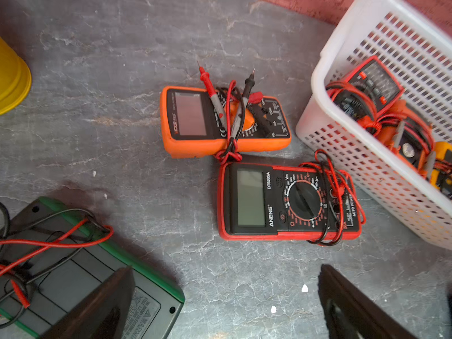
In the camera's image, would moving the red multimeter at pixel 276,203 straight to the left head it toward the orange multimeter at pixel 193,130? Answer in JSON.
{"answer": "yes"}
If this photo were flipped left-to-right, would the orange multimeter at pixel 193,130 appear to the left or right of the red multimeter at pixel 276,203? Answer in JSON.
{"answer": "right"}
